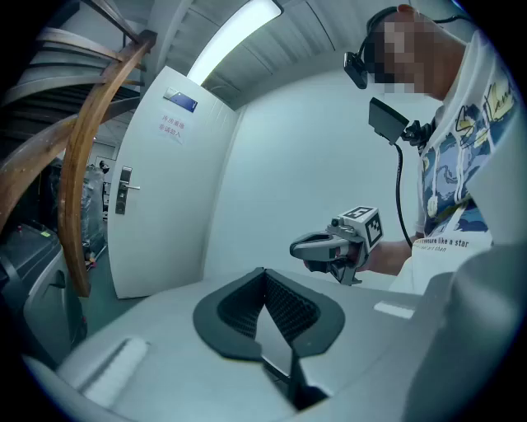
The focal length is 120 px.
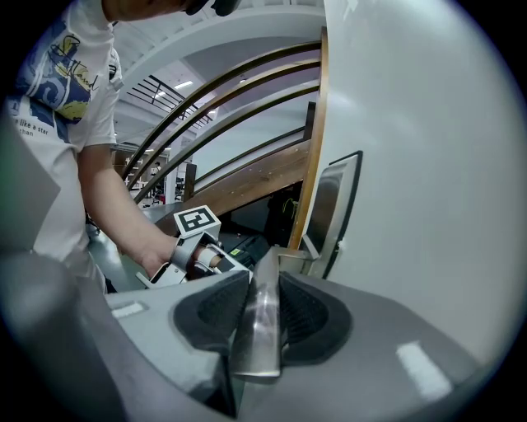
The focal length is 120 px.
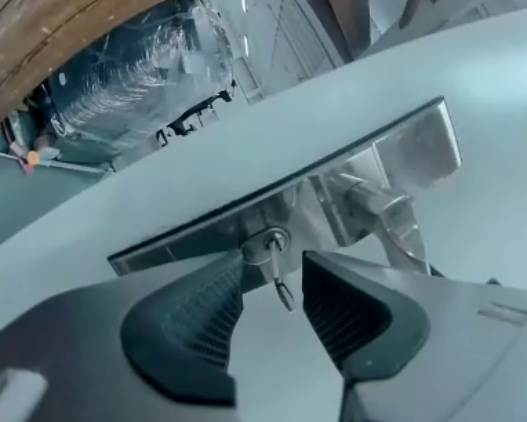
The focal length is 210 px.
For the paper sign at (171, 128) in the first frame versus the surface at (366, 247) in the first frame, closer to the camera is the surface at (366, 247) in the first frame.
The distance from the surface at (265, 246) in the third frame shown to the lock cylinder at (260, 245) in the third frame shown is 4 millimeters.
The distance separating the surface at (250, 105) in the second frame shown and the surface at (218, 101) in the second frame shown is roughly 216 millimeters.
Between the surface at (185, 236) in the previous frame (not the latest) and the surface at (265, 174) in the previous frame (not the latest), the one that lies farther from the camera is the surface at (265, 174) in the previous frame (not the latest).
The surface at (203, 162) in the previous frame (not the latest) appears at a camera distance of 2183 millimeters.
